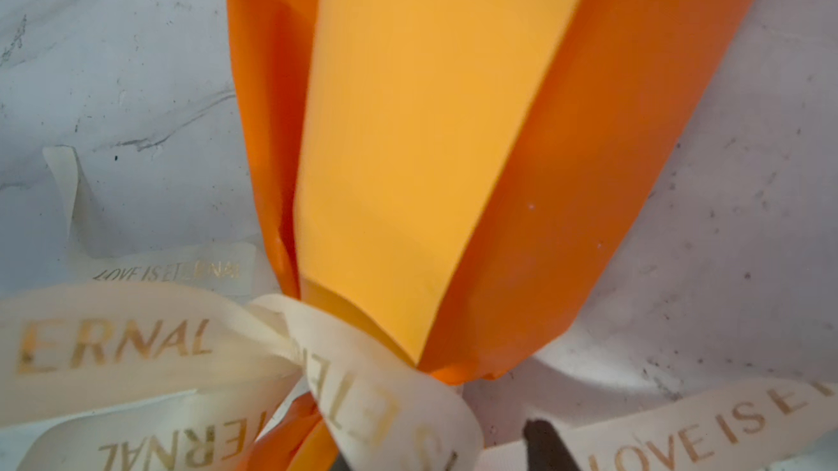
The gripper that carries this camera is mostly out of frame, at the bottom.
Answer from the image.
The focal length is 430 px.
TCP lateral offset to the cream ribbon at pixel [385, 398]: left by 10 millimeters
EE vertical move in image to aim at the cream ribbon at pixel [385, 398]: up
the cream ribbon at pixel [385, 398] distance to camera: 81 millimeters
